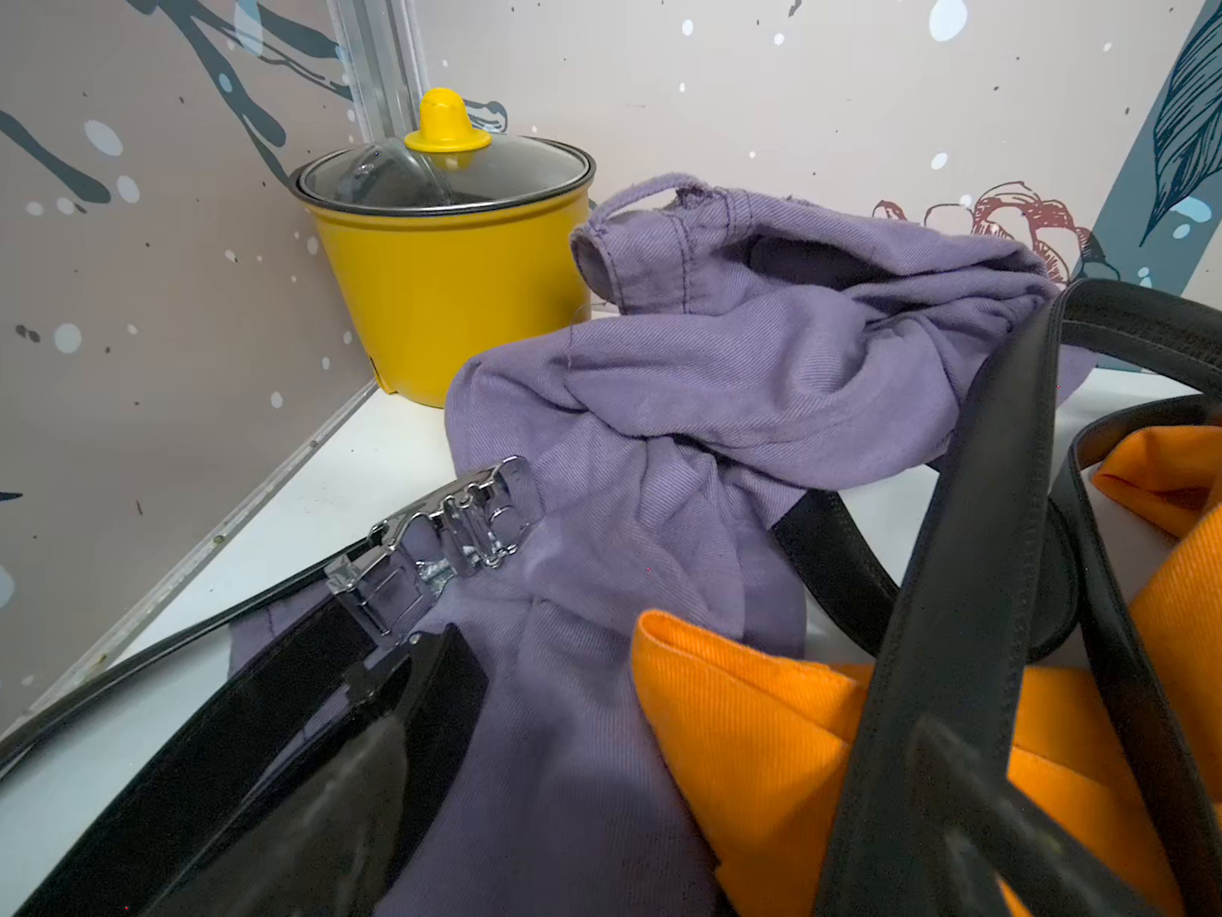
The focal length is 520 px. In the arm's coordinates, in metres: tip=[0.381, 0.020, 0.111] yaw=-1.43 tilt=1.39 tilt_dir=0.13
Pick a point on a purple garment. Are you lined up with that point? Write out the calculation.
Purple garment: pixel (701, 380)
Spot straight below the gripper: (642, 878)
Offset right in the image ~ 0.022 m
Offset up in the image ~ 0.149 m
Image right, in the arm's axes = (cos(yaw), sin(yaw)) = (cos(-1.43), sin(-1.43)) = (0.140, -0.990)
Image up, in the arm's axes = (-sin(yaw), cos(yaw)) = (0.990, 0.140)
Move = offset right * image right + offset up * image up = 0.022 * (0.140, -0.990) + 0.149 * (0.990, 0.140) = (0.151, -0.001) m
Target = tip + move = (0.381, 0.020) + (0.151, -0.001) = (0.532, 0.019) m
Distance to move = sqrt(0.151**2 + (-0.001)**2) = 0.151 m
Lined up (within 0.02 m)? 0.151 >= 0.02, so no
